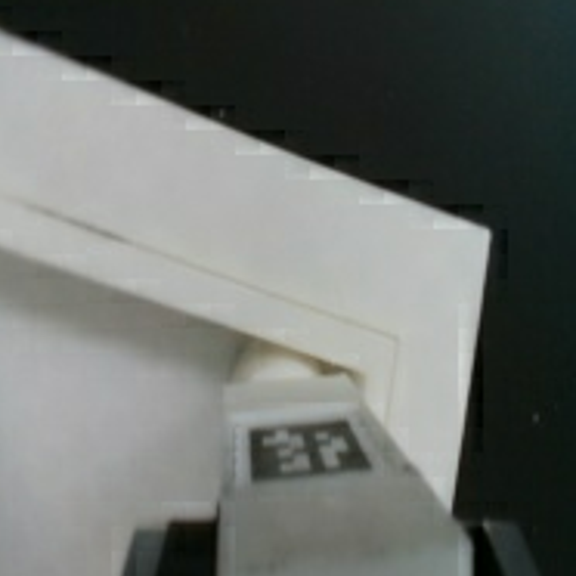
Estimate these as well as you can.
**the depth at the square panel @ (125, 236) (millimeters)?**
Approximately 122 millimeters.

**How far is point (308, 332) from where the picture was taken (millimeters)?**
Approximately 127 millimeters.

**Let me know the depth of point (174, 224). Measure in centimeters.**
Approximately 12.2 centimeters.

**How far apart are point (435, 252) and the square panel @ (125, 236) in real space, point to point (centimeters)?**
Approximately 7.9 centimeters.

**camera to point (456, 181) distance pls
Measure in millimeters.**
Approximately 157 millimeters.

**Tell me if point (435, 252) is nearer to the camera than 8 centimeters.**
No.

